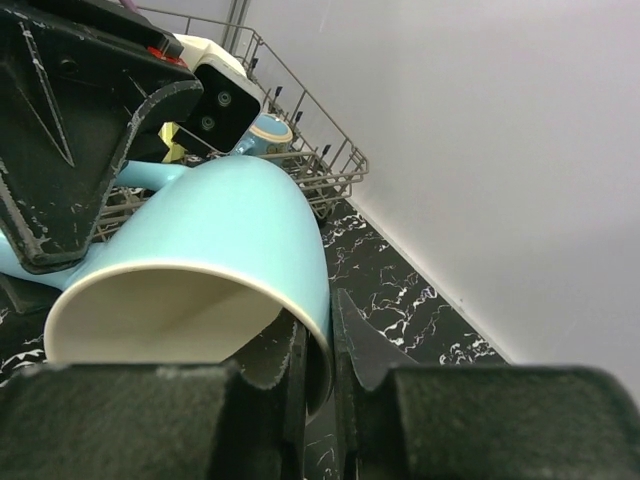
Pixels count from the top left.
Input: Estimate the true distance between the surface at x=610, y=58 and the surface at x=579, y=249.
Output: About 0.291 m.
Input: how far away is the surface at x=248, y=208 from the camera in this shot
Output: Around 0.121 m.
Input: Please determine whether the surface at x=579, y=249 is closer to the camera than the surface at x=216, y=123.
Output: no
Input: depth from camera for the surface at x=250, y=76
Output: Estimated at 0.906 m.
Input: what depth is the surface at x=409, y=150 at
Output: Close to 0.781 m.
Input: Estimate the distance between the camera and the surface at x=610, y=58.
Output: Roughly 0.547 m from the viewpoint.
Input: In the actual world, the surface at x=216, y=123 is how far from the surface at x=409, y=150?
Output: roughly 0.610 m
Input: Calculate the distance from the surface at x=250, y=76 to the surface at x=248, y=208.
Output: Around 0.884 m.
